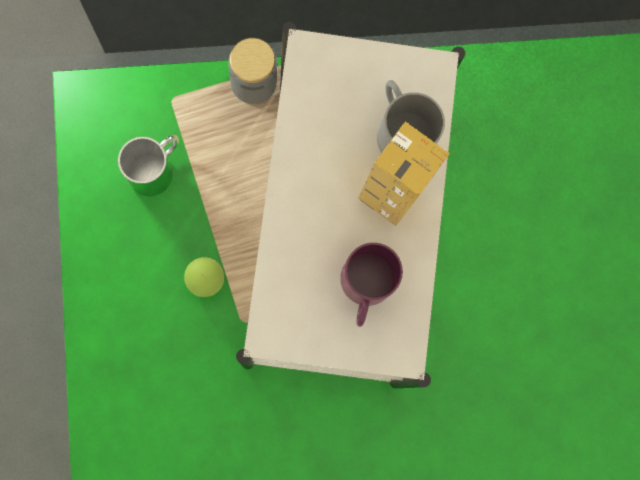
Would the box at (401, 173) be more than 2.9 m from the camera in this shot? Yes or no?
No.
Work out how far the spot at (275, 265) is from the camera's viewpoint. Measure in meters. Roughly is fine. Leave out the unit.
1.4
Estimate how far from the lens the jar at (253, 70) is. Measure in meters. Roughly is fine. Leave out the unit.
1.6
